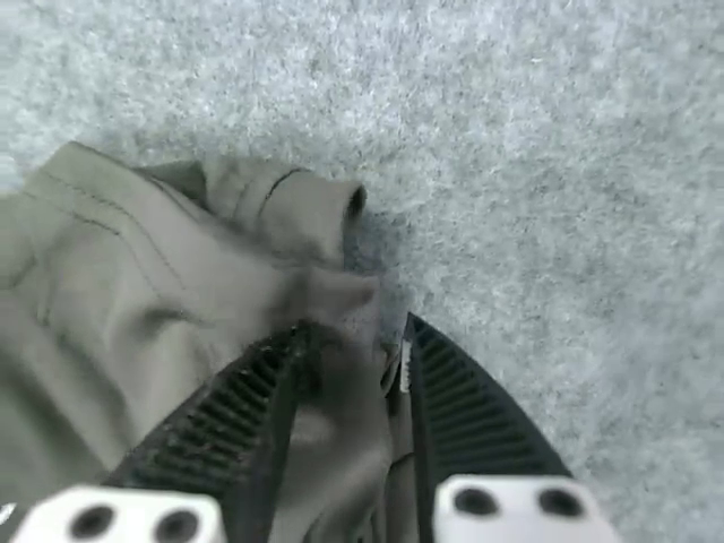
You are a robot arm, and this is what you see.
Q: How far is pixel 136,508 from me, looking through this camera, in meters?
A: 0.073 m.
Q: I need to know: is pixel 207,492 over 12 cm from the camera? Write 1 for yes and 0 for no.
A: 0
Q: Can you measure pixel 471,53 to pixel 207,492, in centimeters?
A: 12.2 cm.
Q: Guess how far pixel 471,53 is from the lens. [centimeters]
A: 13.9 cm.
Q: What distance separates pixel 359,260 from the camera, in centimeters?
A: 15.5 cm.
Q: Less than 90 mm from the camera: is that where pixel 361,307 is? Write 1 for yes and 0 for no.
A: 0
